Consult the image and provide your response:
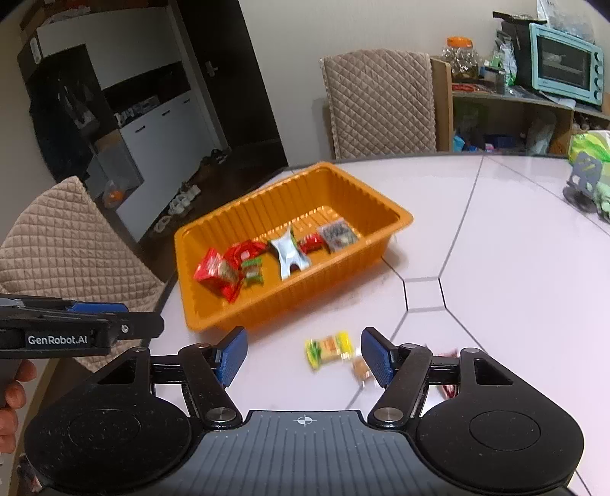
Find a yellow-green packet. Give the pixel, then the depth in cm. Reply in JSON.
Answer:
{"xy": [328, 348], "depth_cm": 27.8}

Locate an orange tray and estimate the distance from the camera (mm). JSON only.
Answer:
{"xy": [385, 214], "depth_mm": 341}

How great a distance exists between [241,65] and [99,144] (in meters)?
1.61

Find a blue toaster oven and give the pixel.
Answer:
(564,63)

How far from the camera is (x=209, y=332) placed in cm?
34.3

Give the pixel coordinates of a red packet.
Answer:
(448,389)

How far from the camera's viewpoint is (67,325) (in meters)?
0.10

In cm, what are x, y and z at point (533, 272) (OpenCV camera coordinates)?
(29.9, 1.2, 28.5)

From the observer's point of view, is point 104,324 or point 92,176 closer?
point 104,324

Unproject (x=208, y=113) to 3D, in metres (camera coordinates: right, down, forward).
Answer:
(-1.061, -1.656, 2.717)

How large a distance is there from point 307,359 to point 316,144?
1.33 m

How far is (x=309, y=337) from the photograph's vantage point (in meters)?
0.31

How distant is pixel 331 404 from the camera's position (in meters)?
0.25

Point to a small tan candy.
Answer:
(360, 368)

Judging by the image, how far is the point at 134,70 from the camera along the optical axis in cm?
167.4

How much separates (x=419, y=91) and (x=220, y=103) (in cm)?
252.2

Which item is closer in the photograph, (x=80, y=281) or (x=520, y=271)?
(x=520, y=271)

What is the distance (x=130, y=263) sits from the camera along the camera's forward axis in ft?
2.83

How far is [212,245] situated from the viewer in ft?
1.42

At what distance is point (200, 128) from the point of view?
2.65m

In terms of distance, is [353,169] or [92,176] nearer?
[353,169]

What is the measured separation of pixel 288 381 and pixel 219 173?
2.74m
